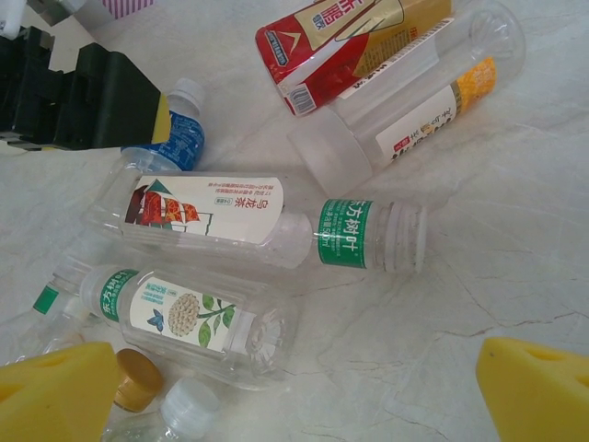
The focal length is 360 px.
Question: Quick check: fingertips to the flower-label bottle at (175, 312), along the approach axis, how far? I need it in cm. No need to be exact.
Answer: Estimated 10 cm.

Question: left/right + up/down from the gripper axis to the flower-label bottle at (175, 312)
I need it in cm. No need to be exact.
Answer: Go 7 cm left and 7 cm down.

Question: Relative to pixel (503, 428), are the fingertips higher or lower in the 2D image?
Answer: The fingertips are higher in the 2D image.

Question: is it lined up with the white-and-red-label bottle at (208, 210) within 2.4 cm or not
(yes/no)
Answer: No.

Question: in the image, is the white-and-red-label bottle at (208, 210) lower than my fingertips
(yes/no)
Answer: No.

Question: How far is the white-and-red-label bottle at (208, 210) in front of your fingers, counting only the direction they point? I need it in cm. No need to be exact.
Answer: 14 cm forward.

